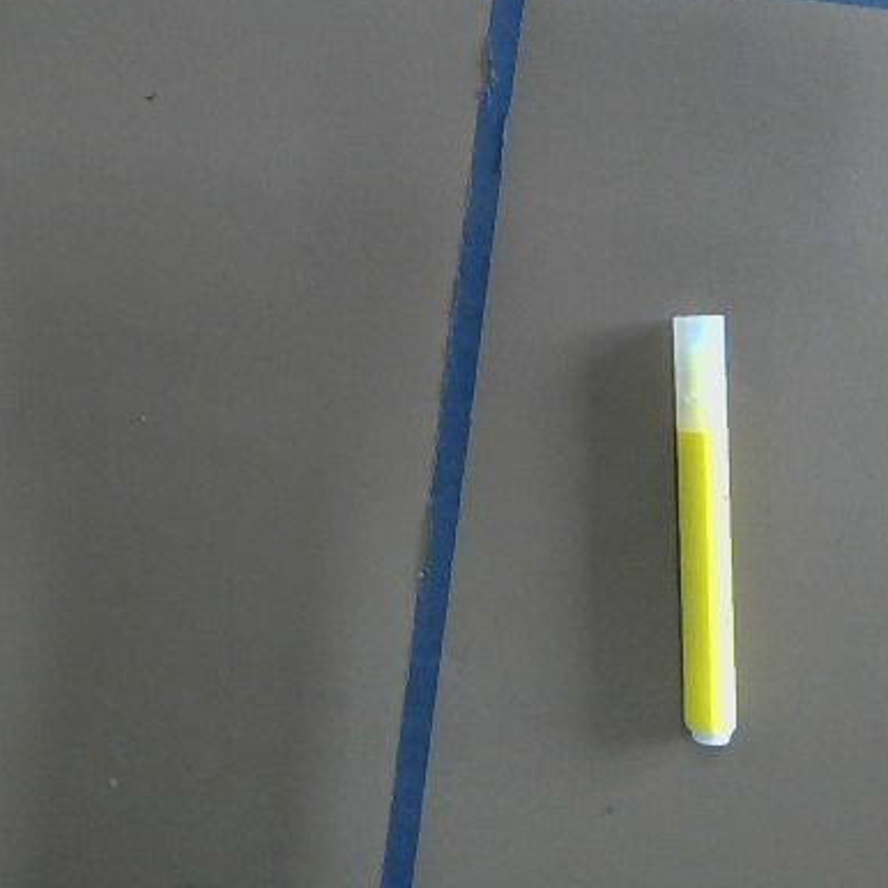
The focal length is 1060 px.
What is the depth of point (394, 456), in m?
0.34
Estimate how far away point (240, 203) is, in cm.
34.3
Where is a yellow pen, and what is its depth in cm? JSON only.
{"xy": [705, 555], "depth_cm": 33.3}
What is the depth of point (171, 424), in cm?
34.3
